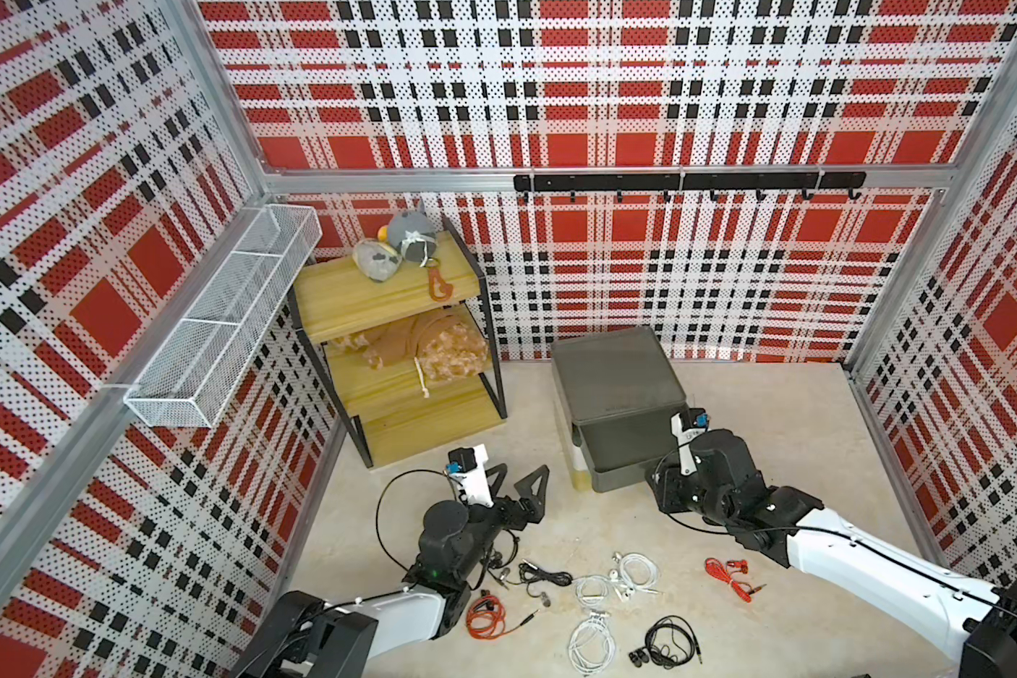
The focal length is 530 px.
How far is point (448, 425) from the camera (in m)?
1.131
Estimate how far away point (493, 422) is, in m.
1.129
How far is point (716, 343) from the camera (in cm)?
126.2
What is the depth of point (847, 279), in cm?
110.9
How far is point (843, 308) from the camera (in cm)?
116.4
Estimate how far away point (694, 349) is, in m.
1.282
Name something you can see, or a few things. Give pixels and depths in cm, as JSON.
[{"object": "tan plush toy", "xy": [441, 346], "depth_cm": 89.8}, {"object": "orange small toy", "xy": [439, 289], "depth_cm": 87.4}, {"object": "wooden three-tier shelf", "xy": [407, 362], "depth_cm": 95.5}]
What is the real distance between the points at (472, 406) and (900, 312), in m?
0.931
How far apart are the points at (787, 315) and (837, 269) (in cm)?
14.0
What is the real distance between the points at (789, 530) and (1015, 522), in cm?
51.8
